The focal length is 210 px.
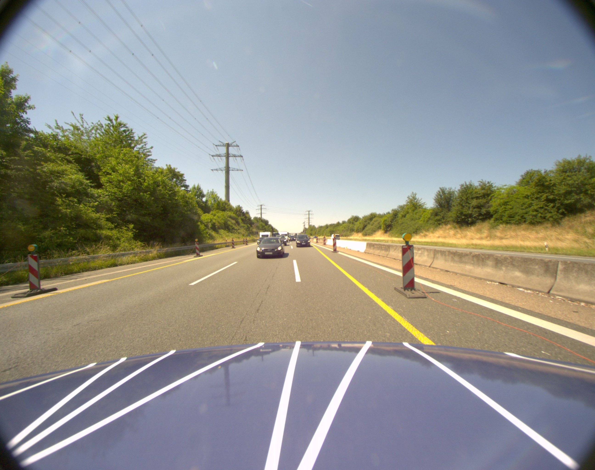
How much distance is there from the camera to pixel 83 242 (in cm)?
1332

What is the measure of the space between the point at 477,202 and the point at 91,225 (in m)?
47.9

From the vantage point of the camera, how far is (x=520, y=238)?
2464 centimetres

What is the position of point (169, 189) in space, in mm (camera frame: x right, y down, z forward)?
(-14538, -5354, 23619)

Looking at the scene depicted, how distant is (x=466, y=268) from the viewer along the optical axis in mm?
7097

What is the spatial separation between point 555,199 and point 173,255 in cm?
4246

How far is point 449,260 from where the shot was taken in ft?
25.9

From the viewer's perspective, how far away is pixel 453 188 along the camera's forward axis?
139 feet

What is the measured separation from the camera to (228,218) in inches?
2534

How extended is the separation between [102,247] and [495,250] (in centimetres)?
3501

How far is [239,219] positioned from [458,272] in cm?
7059

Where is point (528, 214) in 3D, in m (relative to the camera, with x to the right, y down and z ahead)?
(28.80, -2.85, 26.17)

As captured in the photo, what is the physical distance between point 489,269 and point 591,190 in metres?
31.1

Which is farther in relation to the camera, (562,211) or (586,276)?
(562,211)

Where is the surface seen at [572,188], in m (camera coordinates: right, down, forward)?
(30.03, -5.30, 22.93)

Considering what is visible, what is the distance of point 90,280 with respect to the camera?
8.89 metres

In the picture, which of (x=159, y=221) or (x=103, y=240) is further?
(x=159, y=221)

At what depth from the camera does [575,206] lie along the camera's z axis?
23847 mm

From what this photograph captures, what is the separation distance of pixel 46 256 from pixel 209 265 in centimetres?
798

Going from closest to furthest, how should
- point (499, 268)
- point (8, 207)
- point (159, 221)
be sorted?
point (499, 268) < point (8, 207) < point (159, 221)

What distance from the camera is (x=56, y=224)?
12099 mm

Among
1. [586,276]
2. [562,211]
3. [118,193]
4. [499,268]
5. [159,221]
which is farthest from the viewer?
[562,211]
